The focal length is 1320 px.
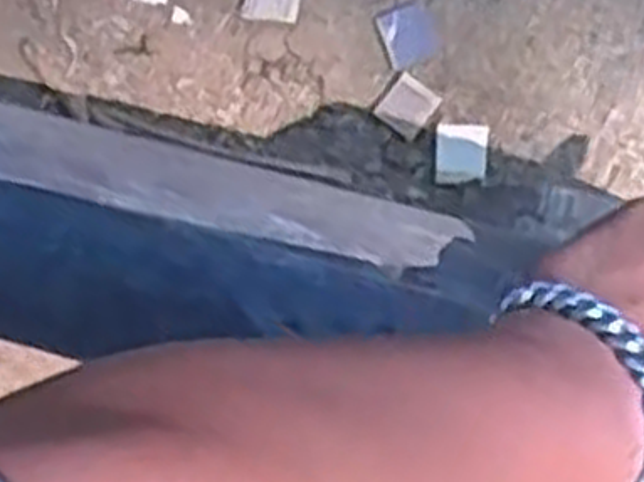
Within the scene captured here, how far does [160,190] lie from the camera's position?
1.515 feet

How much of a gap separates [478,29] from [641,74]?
8.4 cm

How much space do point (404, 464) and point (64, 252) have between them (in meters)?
0.211

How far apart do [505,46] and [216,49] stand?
0.146m

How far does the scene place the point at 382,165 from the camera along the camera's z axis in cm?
64.7

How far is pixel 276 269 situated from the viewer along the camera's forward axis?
456 mm

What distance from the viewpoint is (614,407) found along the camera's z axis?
363mm

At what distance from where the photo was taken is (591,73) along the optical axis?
25.81 inches

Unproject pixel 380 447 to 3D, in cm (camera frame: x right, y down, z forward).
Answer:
(1.3, 4.4, 28.7)

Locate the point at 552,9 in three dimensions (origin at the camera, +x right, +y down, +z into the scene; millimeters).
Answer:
(117, -117, 659)

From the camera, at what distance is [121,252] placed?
18.20 inches

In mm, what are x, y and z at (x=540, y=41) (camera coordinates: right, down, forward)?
(110, -101, 655)

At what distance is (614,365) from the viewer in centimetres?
37.6

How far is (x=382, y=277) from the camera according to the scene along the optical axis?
0.447 metres

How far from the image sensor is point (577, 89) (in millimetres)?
655
